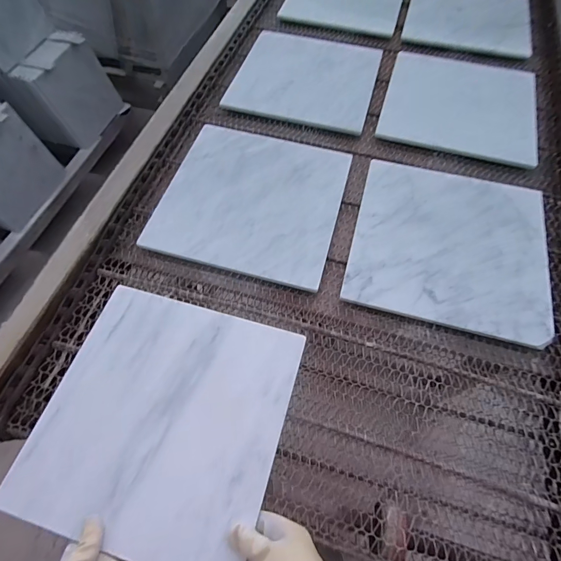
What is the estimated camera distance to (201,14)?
167.4 cm

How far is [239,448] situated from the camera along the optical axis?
436 millimetres

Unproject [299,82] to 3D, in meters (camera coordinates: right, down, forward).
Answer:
(0.041, -0.428, 0.762)

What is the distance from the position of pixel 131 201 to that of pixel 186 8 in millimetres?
1480

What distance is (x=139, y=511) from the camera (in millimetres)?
409

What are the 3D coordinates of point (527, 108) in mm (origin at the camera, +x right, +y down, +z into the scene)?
(510, -356, 728)

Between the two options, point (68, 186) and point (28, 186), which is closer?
point (28, 186)

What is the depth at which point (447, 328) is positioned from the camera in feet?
1.707

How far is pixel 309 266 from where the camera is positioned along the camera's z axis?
0.552 m

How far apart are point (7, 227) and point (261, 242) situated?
115.4 cm

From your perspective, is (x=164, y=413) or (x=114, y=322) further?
(x=114, y=322)

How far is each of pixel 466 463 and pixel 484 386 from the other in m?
0.105

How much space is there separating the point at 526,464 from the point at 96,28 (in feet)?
7.675

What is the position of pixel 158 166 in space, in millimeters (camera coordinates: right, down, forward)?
(-229, -215, 663)

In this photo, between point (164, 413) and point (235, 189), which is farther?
point (235, 189)

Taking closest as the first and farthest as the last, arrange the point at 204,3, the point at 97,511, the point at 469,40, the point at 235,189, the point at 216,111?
the point at 97,511 < the point at 235,189 < the point at 216,111 < the point at 469,40 < the point at 204,3

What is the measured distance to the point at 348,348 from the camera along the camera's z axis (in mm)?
509

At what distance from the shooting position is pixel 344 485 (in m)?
0.432

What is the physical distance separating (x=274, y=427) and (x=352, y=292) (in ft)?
0.728

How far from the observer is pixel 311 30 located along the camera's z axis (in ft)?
2.955

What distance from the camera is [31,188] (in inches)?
50.68

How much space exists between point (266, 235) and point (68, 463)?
40.5 cm

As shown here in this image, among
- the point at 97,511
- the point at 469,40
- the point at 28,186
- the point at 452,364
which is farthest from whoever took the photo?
the point at 28,186
